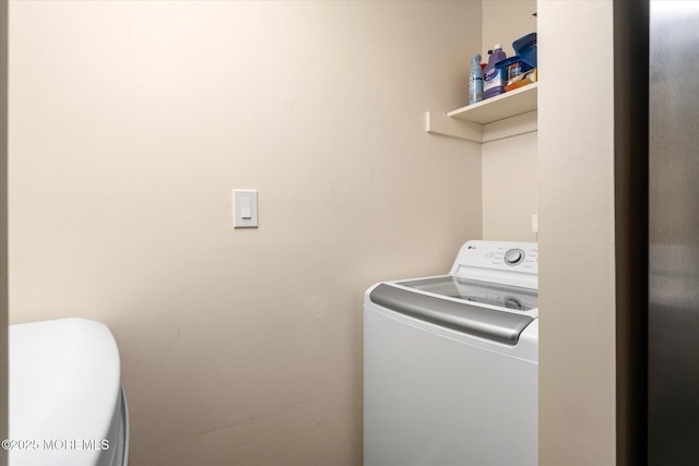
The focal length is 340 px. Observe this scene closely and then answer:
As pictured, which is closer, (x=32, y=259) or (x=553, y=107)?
(x=553, y=107)

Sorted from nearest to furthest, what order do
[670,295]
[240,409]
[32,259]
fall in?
[670,295] → [32,259] → [240,409]

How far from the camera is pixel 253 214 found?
1.11 m

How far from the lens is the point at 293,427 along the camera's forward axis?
1195 mm

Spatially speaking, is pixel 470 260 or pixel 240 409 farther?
pixel 470 260

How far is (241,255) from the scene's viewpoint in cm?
110

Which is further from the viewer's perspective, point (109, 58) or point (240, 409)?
point (240, 409)

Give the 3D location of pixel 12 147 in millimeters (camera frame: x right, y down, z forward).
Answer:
(-789, -199, 801)

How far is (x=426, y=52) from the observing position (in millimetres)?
1510

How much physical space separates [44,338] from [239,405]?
1.94 feet

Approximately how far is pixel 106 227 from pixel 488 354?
3.38 ft

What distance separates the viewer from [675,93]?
481mm

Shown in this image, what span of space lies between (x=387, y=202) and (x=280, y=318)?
62cm

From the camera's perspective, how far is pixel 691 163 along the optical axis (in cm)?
47

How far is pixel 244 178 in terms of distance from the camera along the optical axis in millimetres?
1094

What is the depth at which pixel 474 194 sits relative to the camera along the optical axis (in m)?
1.71

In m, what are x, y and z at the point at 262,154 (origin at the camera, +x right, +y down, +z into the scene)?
(-0.29, -0.26, 1.13)

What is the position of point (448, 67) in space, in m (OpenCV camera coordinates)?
(0.46, -0.77, 1.59)

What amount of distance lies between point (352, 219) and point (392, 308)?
38 centimetres

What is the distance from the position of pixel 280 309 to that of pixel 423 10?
140 centimetres

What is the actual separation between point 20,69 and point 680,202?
133 centimetres

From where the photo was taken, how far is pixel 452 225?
63.7 inches

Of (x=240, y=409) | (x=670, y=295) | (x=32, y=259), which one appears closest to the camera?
(x=670, y=295)
